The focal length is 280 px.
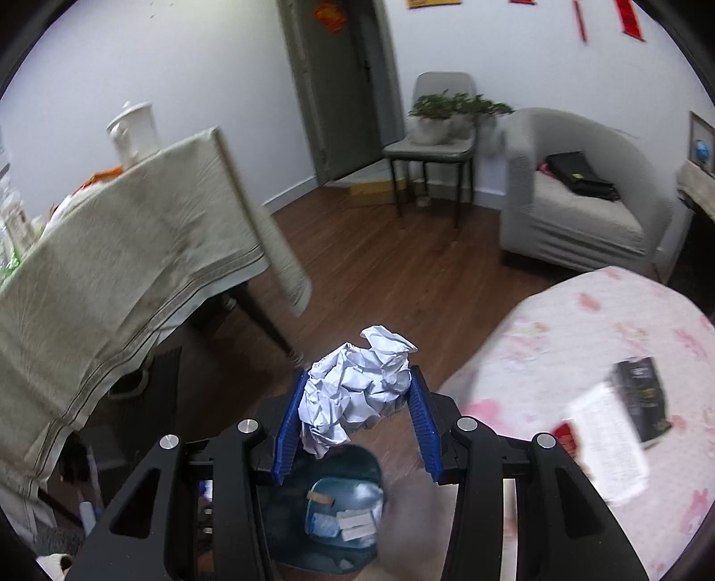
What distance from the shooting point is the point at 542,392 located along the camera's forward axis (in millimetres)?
163

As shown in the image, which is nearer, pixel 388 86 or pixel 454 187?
pixel 454 187

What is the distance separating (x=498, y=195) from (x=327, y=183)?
1.418 m

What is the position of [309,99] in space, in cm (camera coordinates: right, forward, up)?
(-37.5, 170.7, 158.2)

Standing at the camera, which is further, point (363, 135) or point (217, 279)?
point (363, 135)

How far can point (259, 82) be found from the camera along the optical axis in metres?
1.353

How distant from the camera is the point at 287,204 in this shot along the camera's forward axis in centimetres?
201.0

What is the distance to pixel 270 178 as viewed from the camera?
5.894ft

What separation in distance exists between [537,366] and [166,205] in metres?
0.516

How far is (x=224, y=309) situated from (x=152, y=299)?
32.32 inches

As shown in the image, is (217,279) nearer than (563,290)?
No

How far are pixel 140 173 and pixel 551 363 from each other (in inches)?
21.70

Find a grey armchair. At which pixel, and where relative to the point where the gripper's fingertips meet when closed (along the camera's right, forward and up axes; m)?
[576, 197], offset (0.817, 0.591, 0.424)

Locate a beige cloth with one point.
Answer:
(112, 250)

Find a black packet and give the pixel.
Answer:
(641, 393)

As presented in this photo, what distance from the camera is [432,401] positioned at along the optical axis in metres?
0.091

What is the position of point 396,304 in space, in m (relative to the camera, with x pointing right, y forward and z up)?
(0.146, 1.000, -0.012)

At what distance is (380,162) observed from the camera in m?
2.470

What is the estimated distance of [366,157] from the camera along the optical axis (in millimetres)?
2429

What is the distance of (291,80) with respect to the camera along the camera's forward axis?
153.0 cm
